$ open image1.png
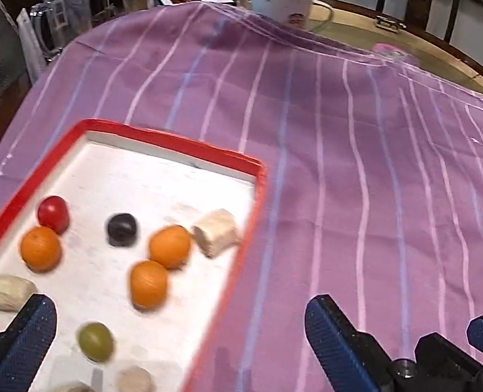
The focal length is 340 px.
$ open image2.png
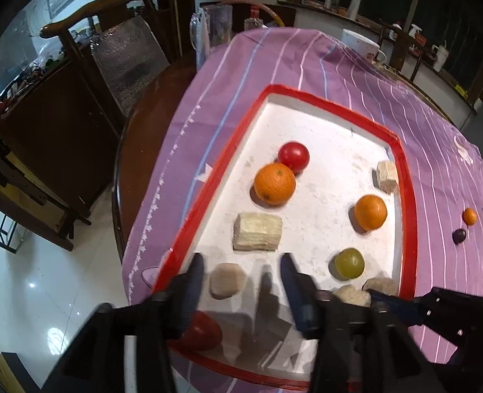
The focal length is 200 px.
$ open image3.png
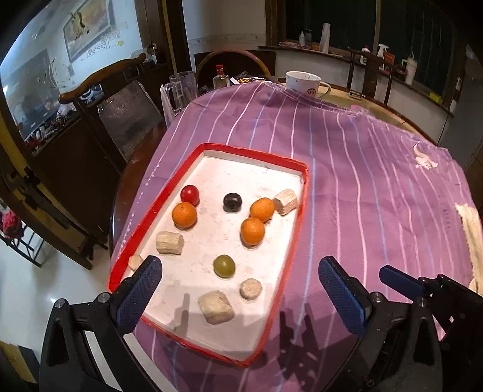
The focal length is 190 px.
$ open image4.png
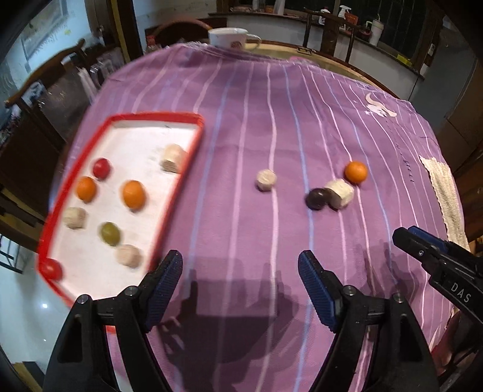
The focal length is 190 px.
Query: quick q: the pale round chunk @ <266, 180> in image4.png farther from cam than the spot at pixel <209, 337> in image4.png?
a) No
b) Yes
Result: b)
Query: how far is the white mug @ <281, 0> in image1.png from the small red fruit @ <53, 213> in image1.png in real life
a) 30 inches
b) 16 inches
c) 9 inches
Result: b)
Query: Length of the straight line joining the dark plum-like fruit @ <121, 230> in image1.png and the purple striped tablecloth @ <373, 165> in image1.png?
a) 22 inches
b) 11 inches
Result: b)
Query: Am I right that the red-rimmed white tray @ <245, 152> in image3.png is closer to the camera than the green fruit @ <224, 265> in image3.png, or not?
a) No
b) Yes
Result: a)
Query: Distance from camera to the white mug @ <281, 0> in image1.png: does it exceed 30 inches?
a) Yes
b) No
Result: b)
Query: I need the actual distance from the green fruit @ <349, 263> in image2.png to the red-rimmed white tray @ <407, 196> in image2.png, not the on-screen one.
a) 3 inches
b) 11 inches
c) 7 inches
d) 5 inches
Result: d)
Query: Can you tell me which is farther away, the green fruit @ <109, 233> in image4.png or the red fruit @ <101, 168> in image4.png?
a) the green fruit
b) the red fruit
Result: b)
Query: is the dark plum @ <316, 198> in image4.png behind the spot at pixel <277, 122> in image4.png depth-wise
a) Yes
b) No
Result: b)
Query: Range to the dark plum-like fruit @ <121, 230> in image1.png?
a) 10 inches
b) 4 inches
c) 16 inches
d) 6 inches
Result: a)
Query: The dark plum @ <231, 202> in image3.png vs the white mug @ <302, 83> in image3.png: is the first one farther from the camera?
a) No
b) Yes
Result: a)
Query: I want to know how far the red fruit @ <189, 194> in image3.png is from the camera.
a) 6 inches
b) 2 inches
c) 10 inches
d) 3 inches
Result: c)
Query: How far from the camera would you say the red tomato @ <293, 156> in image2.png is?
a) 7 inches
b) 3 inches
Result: a)
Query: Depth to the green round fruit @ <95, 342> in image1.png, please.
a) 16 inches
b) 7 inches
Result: b)
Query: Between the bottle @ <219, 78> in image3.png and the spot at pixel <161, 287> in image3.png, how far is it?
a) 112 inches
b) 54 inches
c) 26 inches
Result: c)
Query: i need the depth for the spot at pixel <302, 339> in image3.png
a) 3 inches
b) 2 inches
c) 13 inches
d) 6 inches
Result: d)
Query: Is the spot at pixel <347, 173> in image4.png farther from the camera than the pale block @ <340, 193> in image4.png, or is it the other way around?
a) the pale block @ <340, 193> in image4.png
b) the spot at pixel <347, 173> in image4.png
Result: b)
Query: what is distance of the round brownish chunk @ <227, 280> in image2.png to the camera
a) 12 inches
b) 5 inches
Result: b)
